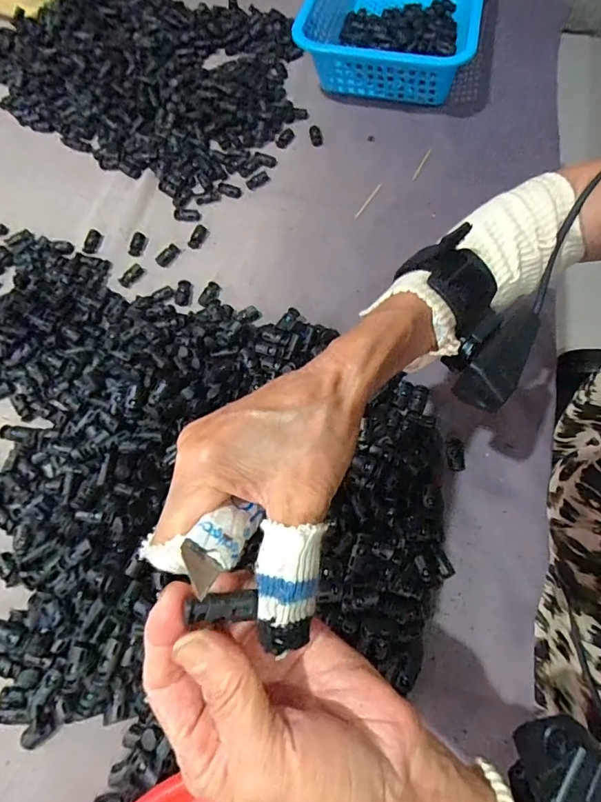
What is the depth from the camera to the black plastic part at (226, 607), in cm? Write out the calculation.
Edge pixels: (186, 612), (257, 603)
Actual size across the line of sight ≈ 2.7 cm
Size in pixels = √((257 - 186)² + (612 - 603)²) = 72 px
Focal length ≈ 460 px
Depth = focal length × actual size / size in pixels = 460 × 2.7 / 72 = 17.2 cm
